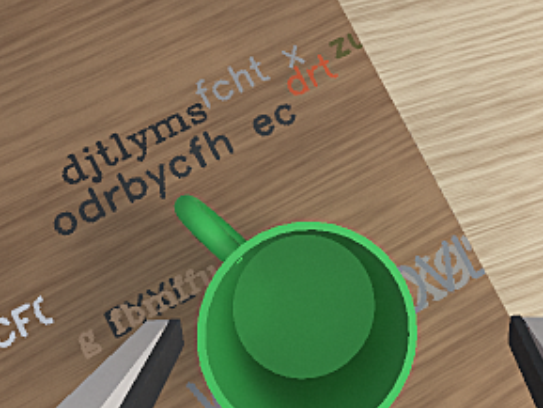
1. Is the camera more than 70 cm away from the mug @ [301, 328]? Answer yes or no.
No
2. Compare the depth of the spot at pixel [310, 123] and the spot at pixel [196, 226]. Which is farther?
spot at pixel [310, 123]
3. Please estimate how far the spot at pixel [170, 0] lies from the mug @ [301, 328]. (in cm) Leave out the unit.
19.5
